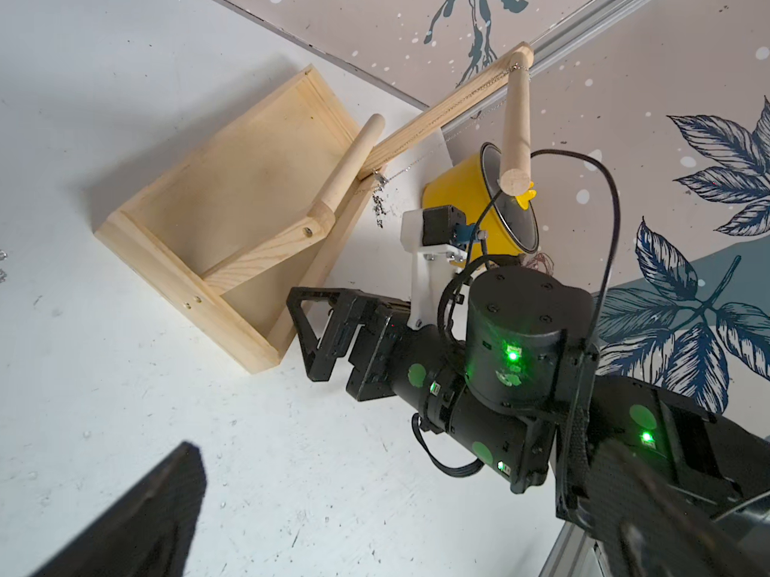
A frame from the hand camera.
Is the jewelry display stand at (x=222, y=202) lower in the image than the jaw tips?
No.
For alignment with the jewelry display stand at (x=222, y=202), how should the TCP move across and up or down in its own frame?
0.156 m left and 0.054 m down.
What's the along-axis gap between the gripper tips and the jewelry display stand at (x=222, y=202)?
~0.271 m.
